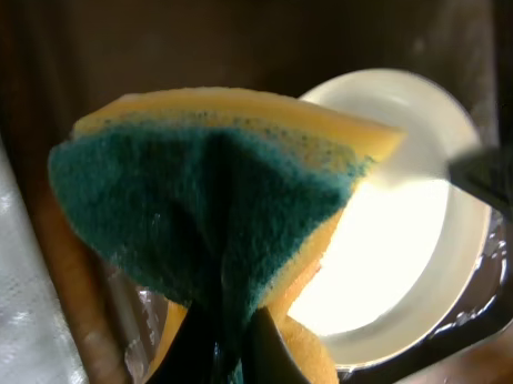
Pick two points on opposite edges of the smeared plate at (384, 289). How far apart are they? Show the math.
Actual size ≈ 19.3 cm
Opposite edges: (384, 359), (399, 71)
Apparent size = √((399 - 384)² + (359 - 71)²) = 288 px
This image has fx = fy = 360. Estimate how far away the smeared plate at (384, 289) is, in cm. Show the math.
Distance from the camera = focal length × actual size / apparent size = 360 × 19.3 / 288 = 24.1 cm
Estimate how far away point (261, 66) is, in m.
0.21
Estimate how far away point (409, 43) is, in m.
0.23
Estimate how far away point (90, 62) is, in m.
0.18
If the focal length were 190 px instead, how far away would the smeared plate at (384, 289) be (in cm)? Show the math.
Distance from the camera = focal length × actual size / apparent size = 190 × 19.3 / 288 = 12.7 cm
